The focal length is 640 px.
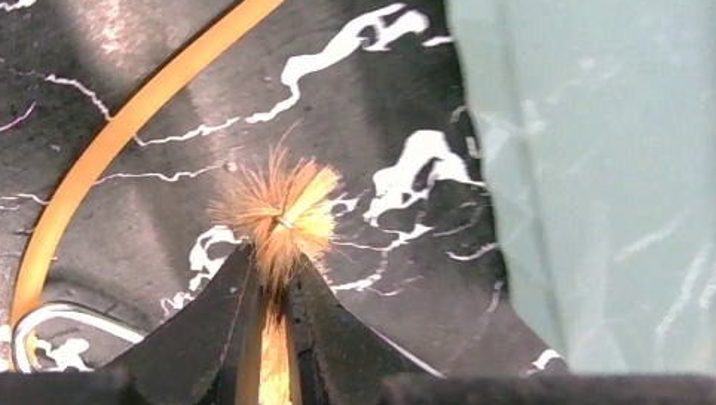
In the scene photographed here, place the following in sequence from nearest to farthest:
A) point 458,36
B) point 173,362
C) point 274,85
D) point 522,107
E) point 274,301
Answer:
point 173,362 < point 274,301 < point 274,85 < point 458,36 < point 522,107

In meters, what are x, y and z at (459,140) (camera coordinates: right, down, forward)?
(0.036, -0.023, 0.237)

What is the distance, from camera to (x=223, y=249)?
0.672ft

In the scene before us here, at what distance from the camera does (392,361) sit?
0.087 meters

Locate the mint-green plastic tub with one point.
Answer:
(675,123)

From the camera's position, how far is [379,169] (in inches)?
8.83

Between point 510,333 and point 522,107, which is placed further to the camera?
point 510,333

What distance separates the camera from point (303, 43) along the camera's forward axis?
0.637 ft

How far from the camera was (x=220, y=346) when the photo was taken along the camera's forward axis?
8.8 centimetres

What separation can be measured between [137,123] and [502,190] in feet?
0.450

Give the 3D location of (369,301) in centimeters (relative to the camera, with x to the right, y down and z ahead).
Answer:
(0.3, 3.7, 24.2)

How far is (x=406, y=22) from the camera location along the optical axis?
21.0 centimetres

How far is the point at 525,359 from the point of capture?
30.0 centimetres

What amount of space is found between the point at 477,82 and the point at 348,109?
4.8 centimetres

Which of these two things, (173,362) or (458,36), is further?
(458,36)

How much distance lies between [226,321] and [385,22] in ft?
0.442

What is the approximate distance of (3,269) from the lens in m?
0.172
